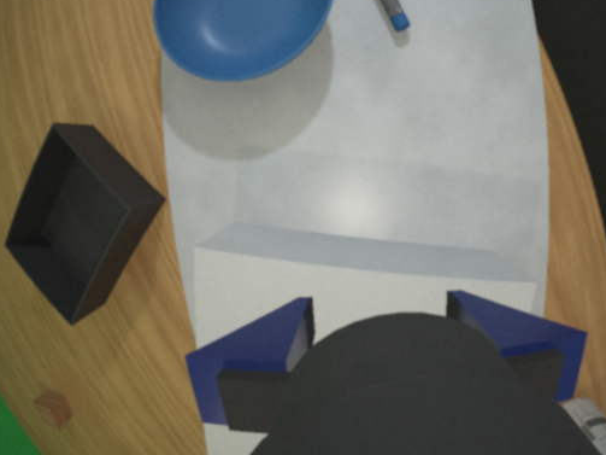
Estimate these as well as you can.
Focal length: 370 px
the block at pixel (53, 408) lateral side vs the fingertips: left
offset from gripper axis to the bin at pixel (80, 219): 27 centimetres left, 1 centimetre up
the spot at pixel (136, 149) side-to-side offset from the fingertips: 20 centimetres left
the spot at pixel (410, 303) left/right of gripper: right
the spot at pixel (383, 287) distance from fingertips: 6 centimetres
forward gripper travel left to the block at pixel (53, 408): 11 centimetres
